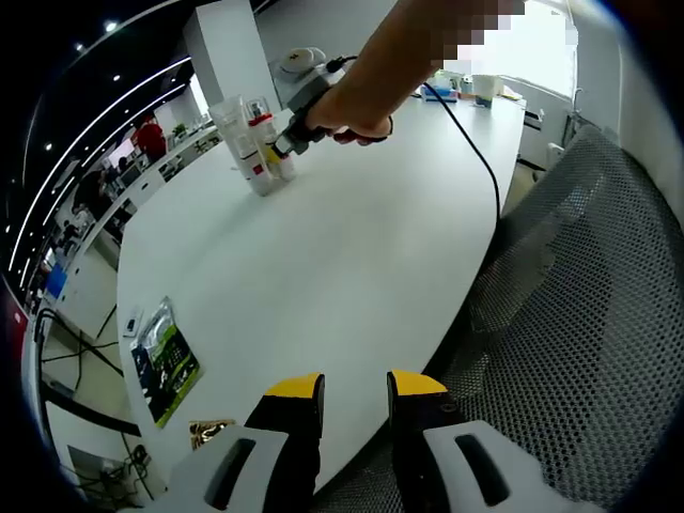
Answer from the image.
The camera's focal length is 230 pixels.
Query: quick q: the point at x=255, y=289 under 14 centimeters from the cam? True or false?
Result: False
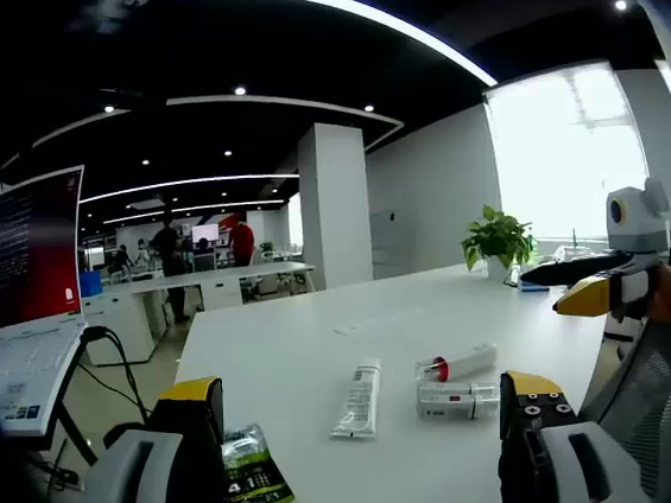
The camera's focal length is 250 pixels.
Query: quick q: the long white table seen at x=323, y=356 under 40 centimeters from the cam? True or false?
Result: False
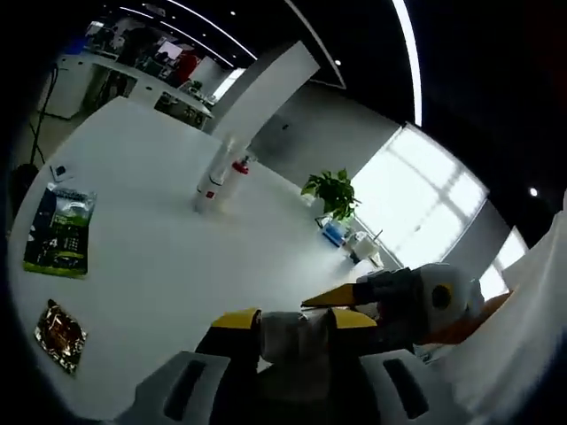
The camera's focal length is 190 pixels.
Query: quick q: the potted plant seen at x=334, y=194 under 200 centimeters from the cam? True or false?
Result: True
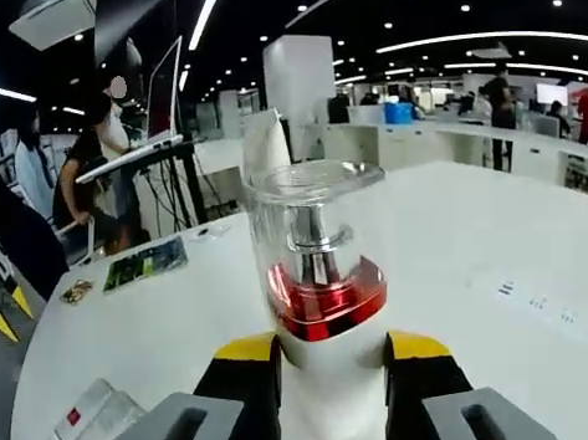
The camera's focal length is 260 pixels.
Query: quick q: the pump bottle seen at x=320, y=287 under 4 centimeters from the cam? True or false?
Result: False
